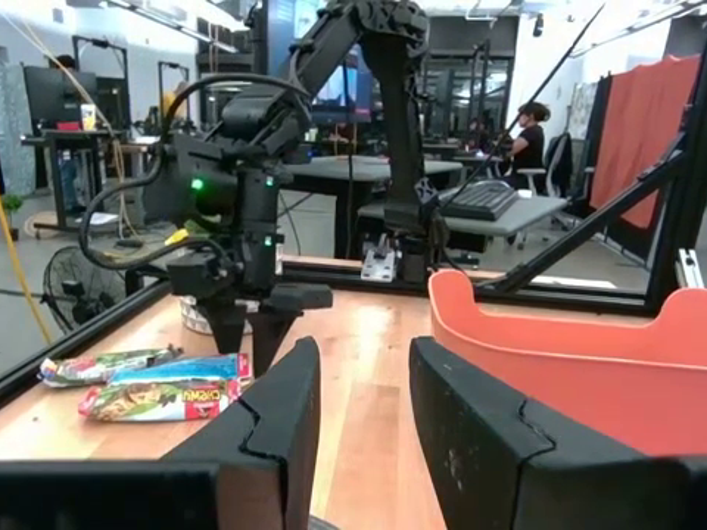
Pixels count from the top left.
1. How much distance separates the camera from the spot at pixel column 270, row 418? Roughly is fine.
Around 7 cm
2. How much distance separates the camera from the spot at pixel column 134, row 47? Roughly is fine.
Around 463 cm
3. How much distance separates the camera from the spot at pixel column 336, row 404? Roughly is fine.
Around 45 cm
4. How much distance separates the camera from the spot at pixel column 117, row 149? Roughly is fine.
Around 346 cm
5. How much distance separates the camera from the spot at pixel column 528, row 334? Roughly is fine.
Around 49 cm
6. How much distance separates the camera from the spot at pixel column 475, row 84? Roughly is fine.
Around 431 cm
